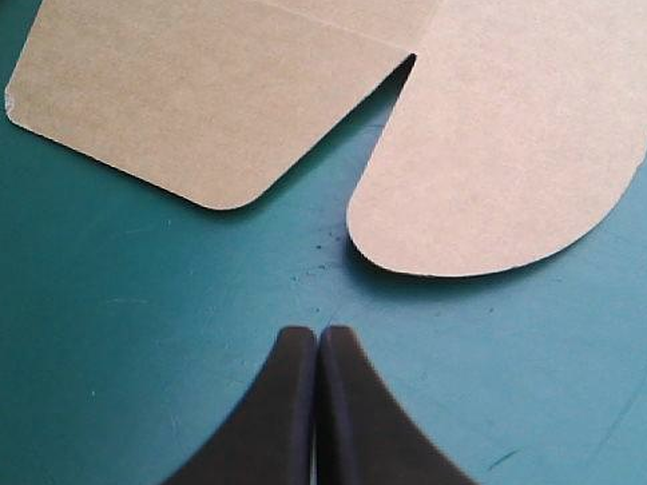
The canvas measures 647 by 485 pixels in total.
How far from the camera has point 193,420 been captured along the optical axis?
0.747 feet

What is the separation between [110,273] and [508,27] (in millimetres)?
199

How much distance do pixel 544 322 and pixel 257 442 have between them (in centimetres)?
18.2

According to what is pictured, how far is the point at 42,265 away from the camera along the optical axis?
9.77 inches

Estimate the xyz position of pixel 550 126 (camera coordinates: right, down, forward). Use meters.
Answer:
(0.093, -0.048, 0.271)

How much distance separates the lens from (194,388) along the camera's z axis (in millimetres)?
232

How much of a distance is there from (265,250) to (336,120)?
0.063m

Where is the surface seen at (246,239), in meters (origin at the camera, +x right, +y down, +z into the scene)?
(-0.030, -0.001, 0.253)

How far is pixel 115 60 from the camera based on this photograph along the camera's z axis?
284 mm

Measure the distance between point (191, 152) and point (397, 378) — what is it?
12.0 centimetres

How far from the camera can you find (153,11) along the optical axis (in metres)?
0.295

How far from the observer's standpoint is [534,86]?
10.98 inches

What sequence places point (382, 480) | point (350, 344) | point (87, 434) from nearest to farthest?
point (382, 480)
point (350, 344)
point (87, 434)

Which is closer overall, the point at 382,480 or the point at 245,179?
the point at 382,480

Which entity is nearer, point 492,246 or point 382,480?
point 382,480

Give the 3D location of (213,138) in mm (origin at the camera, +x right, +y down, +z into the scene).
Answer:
(-45, -43, 268)

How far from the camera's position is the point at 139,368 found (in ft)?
0.767

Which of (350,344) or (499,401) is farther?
(499,401)

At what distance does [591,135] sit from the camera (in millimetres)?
270

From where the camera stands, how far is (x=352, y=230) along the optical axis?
0.247 metres

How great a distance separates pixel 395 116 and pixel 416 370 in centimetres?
10.4

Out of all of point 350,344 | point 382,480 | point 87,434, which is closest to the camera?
point 382,480

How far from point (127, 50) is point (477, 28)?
155 millimetres
